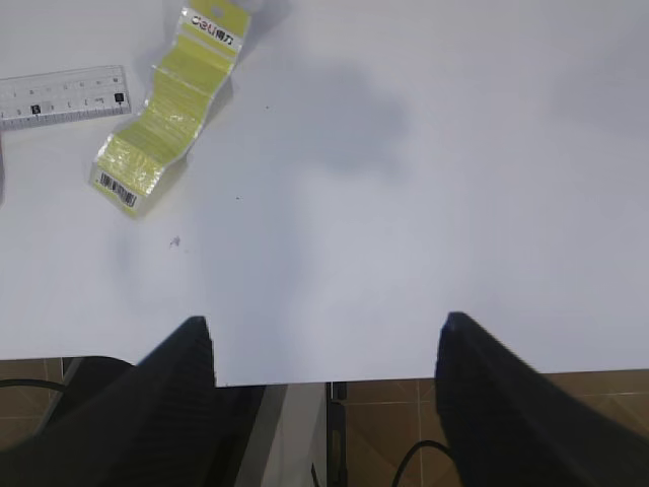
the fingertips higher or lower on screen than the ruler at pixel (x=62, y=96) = lower
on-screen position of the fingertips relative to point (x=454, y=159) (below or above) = below
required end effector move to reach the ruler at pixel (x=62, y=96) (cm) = 15.6 to the left, 1.7 up, 22.0 forward
